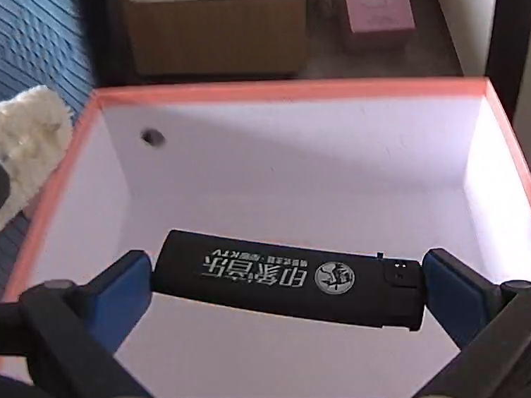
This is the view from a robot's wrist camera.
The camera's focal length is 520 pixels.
[request] For this photo, is the open pink box or the black lighter closer to the camera? Tell me briefly.
[reply] Should be the black lighter.
